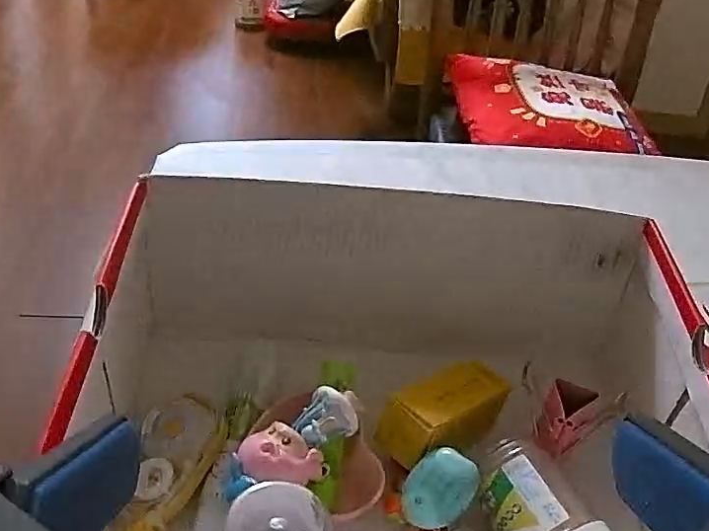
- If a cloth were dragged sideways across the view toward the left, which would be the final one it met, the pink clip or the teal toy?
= the teal toy
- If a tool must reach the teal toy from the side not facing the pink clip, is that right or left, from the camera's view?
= left
